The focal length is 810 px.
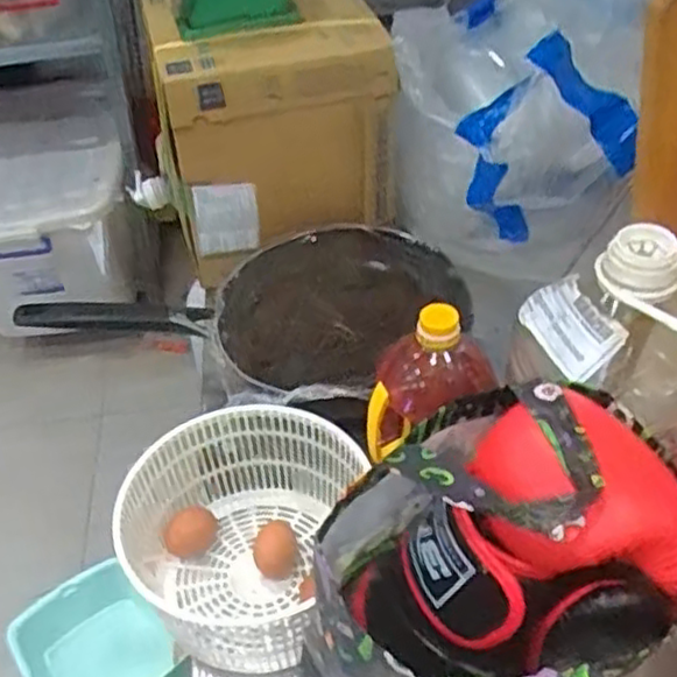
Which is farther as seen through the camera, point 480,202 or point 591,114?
point 480,202

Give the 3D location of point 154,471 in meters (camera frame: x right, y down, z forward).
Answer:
(-0.176, 0.127, 0.758)

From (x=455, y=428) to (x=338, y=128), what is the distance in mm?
535

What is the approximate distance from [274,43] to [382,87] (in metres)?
0.137

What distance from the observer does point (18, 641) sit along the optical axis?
3.776 feet

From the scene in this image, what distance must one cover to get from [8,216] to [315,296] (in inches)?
44.41

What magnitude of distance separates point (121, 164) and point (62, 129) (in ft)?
0.916

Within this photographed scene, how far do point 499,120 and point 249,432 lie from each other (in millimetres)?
425

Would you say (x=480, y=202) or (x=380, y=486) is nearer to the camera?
(x=380, y=486)

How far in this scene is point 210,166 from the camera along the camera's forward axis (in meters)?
1.008

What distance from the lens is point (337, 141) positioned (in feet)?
3.287

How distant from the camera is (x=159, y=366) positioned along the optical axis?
201.8cm

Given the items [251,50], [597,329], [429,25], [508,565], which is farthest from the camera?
[429,25]

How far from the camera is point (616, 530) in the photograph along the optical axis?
462 mm

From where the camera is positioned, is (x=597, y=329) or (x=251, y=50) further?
(x=251, y=50)

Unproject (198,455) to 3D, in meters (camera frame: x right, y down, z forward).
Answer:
(-0.137, 0.114, 0.779)

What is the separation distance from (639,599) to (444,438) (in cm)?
16.2

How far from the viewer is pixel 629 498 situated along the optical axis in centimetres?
47.6

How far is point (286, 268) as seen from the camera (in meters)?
1.015

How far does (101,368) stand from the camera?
207.8cm

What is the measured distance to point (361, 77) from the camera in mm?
962

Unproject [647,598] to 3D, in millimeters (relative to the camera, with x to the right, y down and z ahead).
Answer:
(176, 148, 467)

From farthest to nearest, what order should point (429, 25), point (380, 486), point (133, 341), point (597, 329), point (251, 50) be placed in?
point (133, 341) > point (429, 25) > point (251, 50) > point (597, 329) > point (380, 486)
